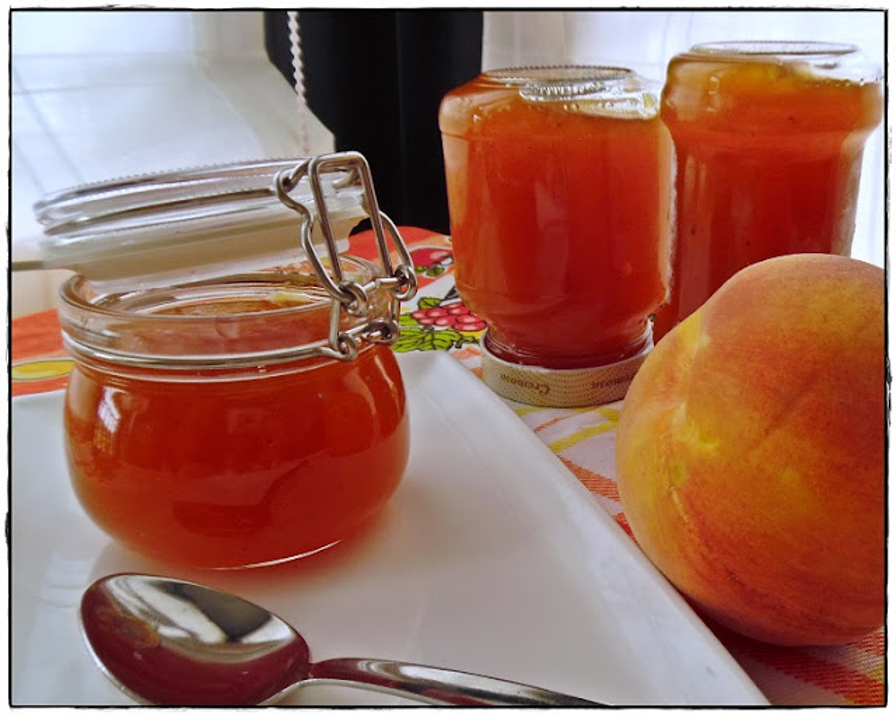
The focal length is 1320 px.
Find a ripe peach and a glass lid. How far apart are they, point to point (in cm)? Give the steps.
Ripe peach: pixel (767, 451), depth ~ 25.5 cm
Glass lid: pixel (188, 223), depth ~ 29.5 cm
Gap in the image plane ~ 12.9 cm
Depth gap = 29.5 - 25.5 = 4.0 cm
Straight-line distance = sqrt(gap in the image plane**2 + depth gap**2) = sqrt(12.9**2 + 4.0**2) = 13.5 cm
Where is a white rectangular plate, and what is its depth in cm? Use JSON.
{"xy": [398, 578], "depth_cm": 30.1}
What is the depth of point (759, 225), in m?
0.37
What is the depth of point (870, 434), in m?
0.25
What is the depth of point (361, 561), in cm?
30.7
